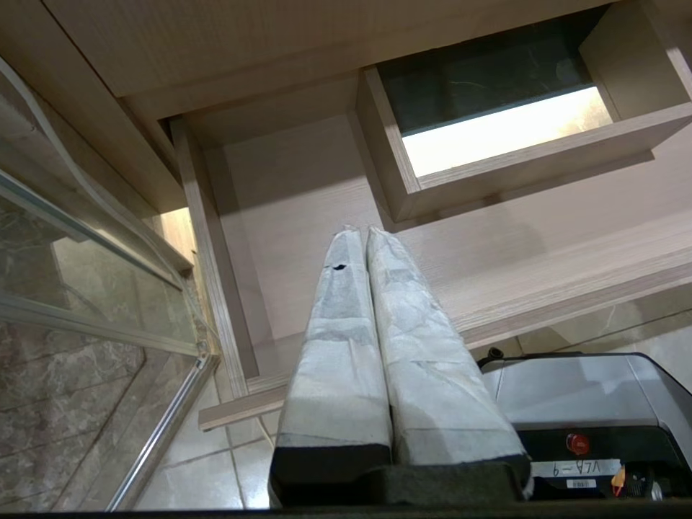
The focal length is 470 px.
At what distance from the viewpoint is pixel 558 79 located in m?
0.822

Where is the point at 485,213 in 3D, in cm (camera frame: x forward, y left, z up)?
(71.7, -21.0, 6.9)

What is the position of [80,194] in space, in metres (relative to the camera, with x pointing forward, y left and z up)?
(0.521, 0.309, 0.075)

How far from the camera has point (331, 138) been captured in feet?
2.404

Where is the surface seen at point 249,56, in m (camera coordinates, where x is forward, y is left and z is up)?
(0.477, 0.101, 0.210)

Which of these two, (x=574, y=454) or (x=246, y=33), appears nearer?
(x=246, y=33)

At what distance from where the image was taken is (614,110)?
2.533 ft

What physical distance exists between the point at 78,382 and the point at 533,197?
87.4cm

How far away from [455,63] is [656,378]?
58.6 cm

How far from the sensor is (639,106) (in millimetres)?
721

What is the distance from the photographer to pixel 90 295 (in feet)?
1.615

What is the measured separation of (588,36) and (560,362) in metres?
0.534

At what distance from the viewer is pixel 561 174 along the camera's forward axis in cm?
71.8

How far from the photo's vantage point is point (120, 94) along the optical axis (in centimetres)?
46.6

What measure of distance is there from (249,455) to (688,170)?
2.889ft

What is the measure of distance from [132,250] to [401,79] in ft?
1.717

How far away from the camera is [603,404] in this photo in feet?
2.178

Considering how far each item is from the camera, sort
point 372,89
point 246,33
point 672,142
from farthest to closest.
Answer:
point 672,142 > point 372,89 > point 246,33

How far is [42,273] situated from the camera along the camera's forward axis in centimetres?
40.9

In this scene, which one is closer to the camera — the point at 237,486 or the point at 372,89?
the point at 372,89

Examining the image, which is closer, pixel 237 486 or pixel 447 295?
pixel 447 295

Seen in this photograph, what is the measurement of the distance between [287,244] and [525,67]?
52.5 cm

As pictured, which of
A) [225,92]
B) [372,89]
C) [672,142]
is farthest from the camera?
[672,142]
